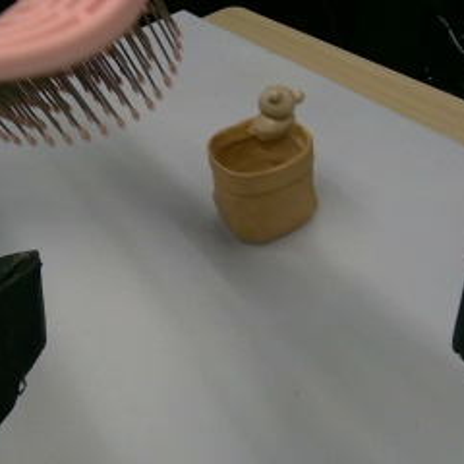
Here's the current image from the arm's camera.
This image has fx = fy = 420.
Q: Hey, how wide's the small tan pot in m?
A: 0.071
